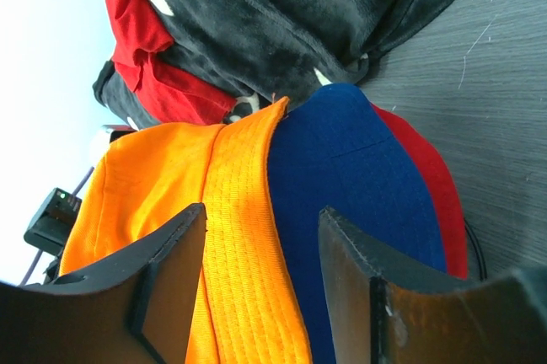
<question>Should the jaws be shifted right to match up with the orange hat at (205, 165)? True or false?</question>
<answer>False</answer>
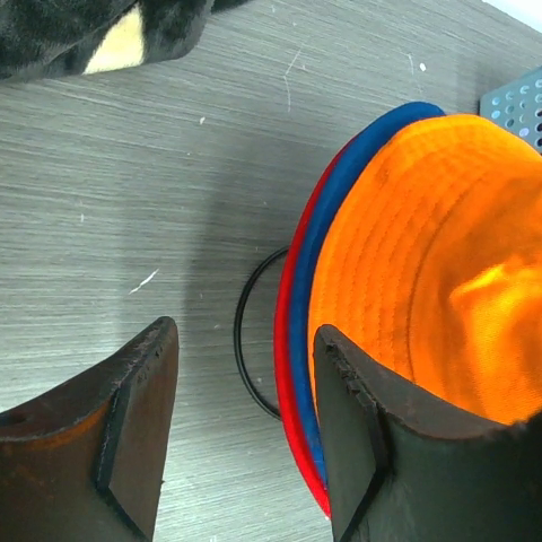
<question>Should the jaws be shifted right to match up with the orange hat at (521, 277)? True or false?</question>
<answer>True</answer>
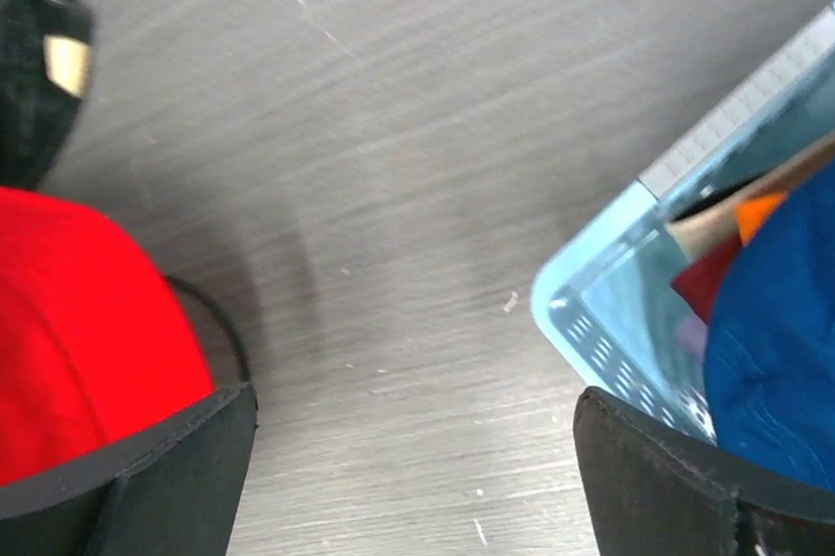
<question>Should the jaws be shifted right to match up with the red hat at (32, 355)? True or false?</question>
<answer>False</answer>
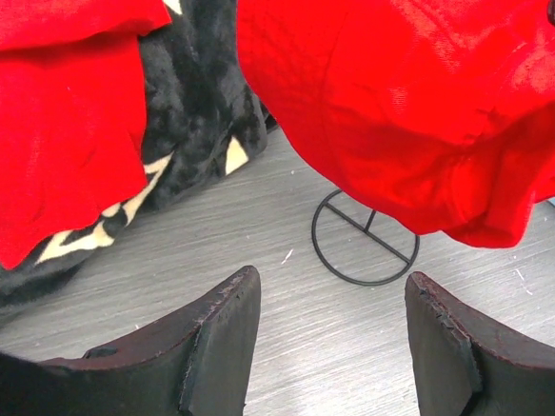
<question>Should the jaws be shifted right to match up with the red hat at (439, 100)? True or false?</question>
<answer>True</answer>
